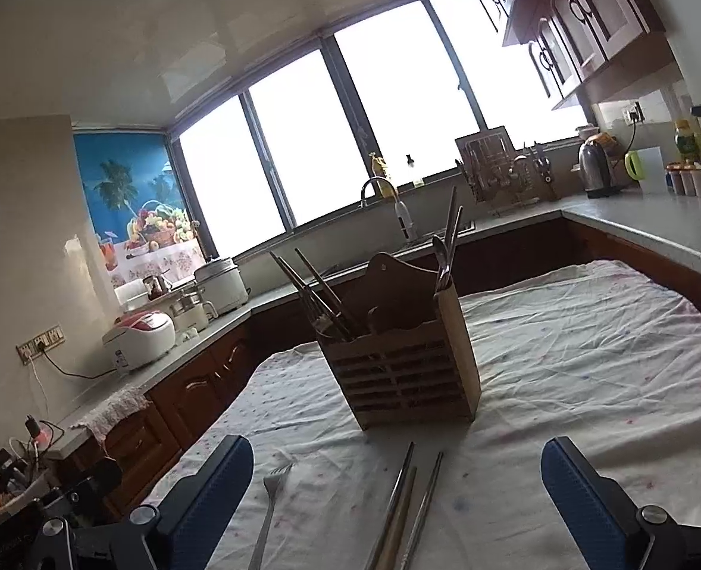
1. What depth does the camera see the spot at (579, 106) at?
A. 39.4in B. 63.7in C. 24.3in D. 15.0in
B
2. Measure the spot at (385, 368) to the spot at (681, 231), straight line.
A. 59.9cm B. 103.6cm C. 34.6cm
A
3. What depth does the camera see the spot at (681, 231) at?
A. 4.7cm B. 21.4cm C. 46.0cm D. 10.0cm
C
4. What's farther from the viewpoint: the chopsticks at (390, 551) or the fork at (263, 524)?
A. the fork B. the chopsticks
A
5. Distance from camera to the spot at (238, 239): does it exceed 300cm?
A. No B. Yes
A
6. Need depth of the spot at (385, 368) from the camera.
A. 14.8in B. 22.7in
A
